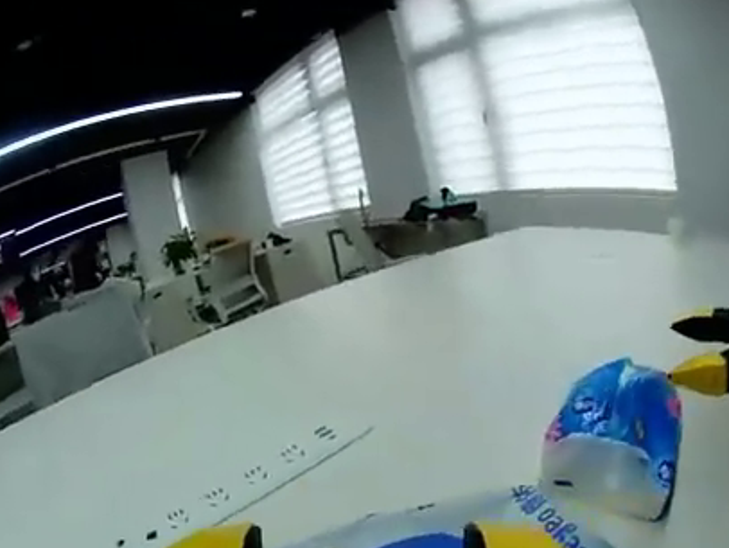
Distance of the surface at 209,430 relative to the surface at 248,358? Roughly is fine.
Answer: Close to 23 centimetres.
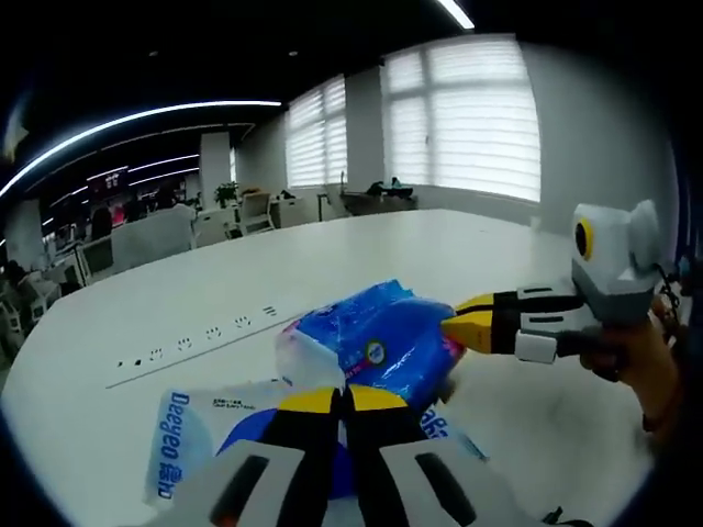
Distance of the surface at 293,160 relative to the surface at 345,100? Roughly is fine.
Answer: Close to 173 centimetres.
